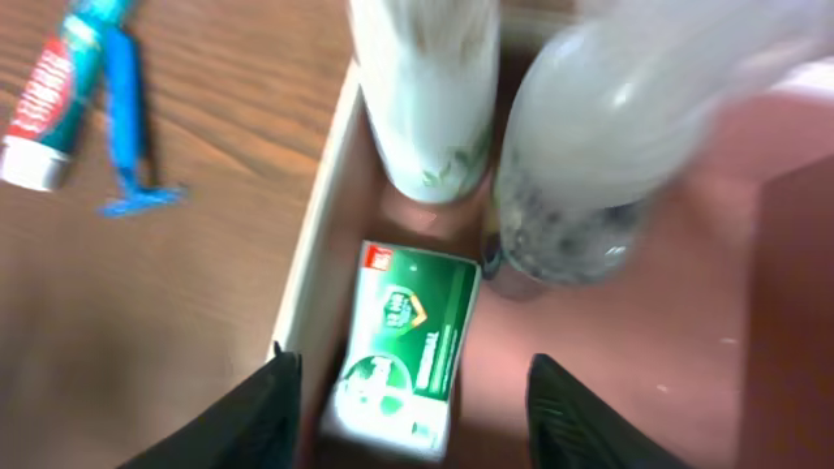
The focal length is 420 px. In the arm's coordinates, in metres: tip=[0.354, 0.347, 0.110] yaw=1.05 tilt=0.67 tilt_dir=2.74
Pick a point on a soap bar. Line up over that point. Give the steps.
Soap bar: pixel (386, 412)
Spot straight below the gripper: (432, 363)
Error right in the image ≈ -0.020 m
Error up in the image ≈ -0.021 m
Image right, in the arm's axes = (cos(yaw), sin(yaw)) = (cos(1.05), sin(1.05)) = (0.498, 0.867)
Image up, in the arm's axes = (-sin(yaw), cos(yaw)) = (-0.867, 0.498)
Move = error right × image right + error up × image up = -0.020 × (0.498, 0.867) + (-0.021) × (-0.867, 0.498) = (0.008, -0.028) m
Target = tip + move = (0.354, 0.347) + (0.008, -0.028) = (0.362, 0.319) m
Length of the move = √(0.008² + (-0.028)²) = 0.029 m
Already lined up (within 0.02 m)? 0.029 ≥ 0.02, so no
